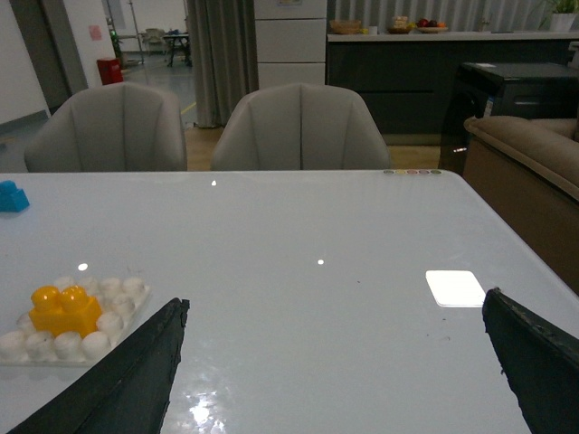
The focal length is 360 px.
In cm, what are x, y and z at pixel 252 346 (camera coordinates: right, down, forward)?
(-4.3, 14.6, 41.9)

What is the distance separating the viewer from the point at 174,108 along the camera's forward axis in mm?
999

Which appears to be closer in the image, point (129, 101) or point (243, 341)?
point (243, 341)

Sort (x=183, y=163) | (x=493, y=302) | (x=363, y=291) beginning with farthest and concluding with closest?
(x=183, y=163), (x=363, y=291), (x=493, y=302)

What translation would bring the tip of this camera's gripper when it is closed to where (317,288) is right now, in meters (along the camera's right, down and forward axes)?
(0.032, 0.073, 0.409)

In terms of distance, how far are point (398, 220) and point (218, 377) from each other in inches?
17.43

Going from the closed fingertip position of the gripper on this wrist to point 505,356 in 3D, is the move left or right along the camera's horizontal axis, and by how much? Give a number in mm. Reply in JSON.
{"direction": "right", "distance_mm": 46}

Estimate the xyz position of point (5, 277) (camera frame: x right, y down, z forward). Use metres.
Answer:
(-0.431, 0.085, 0.542)

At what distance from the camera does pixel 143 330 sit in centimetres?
8.4

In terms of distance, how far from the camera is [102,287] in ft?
1.543

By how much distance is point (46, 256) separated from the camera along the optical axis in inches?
23.23

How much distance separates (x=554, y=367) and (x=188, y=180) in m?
0.853

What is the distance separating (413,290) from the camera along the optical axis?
50.3 cm

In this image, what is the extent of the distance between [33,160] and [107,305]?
2.674 feet

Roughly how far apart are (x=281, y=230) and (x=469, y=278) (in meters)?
0.313

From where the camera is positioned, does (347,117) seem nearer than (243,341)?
No

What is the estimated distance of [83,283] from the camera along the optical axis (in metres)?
0.478

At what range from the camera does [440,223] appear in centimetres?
66.4

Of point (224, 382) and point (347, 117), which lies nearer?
point (224, 382)

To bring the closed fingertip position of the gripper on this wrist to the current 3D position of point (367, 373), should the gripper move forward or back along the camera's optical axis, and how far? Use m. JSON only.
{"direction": "forward", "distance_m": 0.286}

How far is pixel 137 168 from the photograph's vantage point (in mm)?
1032

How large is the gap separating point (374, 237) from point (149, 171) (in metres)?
0.693

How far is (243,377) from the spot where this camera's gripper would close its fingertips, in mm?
322

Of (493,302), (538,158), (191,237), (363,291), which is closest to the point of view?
(493,302)

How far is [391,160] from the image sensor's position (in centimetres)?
95.5

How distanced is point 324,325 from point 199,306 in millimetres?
167

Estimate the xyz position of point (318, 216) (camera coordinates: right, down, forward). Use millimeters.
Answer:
(56, -9, 695)
